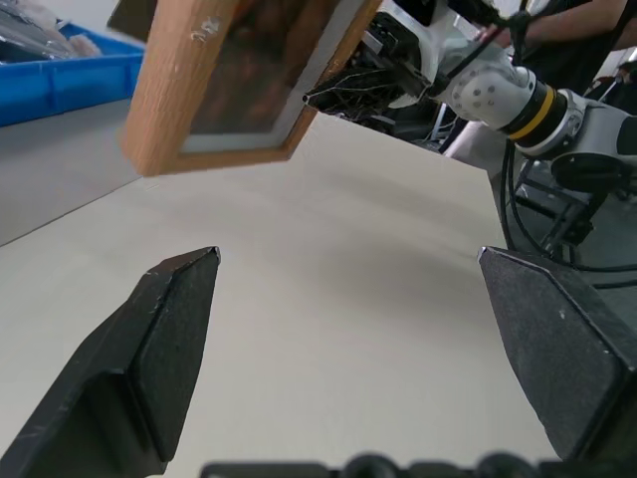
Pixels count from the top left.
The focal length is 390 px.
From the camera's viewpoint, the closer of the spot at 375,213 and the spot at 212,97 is the spot at 212,97.
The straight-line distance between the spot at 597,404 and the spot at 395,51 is 25 centimetres.
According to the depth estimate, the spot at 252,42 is 20 centimetres from the camera.
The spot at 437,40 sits 27 centimetres from the camera.
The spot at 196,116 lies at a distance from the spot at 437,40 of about 18 centimetres.
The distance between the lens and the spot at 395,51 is 26 centimetres.
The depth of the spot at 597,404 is 6 centimetres.
